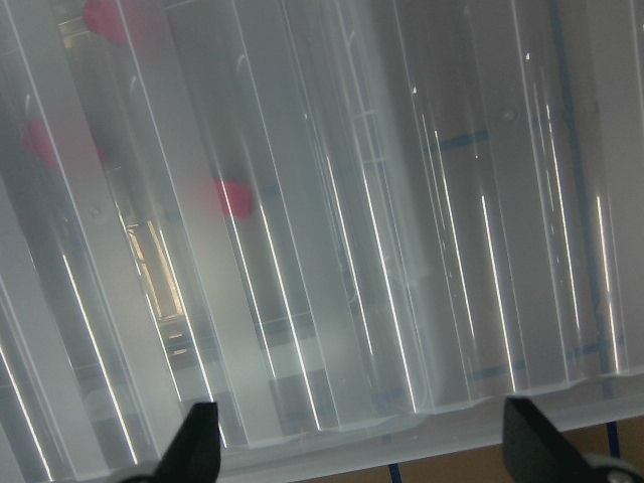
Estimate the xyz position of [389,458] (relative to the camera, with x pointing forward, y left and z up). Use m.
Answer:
(0.324, -0.043, -0.154)

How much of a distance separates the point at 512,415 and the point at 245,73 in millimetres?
222

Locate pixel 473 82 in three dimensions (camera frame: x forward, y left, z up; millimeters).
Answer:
(264, -83, 89)

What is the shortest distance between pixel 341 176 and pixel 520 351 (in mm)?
159

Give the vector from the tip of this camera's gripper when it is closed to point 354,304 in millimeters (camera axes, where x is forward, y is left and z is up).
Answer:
(134, -6, 18)

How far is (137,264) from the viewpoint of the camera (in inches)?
11.49

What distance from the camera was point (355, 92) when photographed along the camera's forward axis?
269mm

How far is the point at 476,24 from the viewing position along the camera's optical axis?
258 mm

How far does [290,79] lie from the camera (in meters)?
0.268

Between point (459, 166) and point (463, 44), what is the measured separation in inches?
2.67

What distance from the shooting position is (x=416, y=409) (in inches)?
12.13

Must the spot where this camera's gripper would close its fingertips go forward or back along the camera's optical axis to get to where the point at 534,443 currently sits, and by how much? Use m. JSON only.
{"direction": "back", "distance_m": 0.037}

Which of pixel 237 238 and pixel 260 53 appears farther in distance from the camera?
pixel 237 238

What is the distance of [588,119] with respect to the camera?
0.871 feet

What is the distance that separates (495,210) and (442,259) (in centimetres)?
4.3

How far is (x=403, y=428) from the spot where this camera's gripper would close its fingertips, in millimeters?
172

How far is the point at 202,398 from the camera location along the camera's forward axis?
30.9cm

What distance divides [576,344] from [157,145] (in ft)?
0.938

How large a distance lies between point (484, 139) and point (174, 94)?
182 millimetres

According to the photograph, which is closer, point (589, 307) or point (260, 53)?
point (260, 53)

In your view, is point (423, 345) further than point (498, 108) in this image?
Yes

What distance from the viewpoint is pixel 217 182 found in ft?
0.920

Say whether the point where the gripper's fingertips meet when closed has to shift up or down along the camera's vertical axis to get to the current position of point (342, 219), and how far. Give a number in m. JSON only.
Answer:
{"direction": "up", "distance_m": 0.071}

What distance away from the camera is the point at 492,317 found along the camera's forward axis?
292 millimetres

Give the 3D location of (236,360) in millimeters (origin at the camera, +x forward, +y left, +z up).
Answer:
(303, 59, -80)
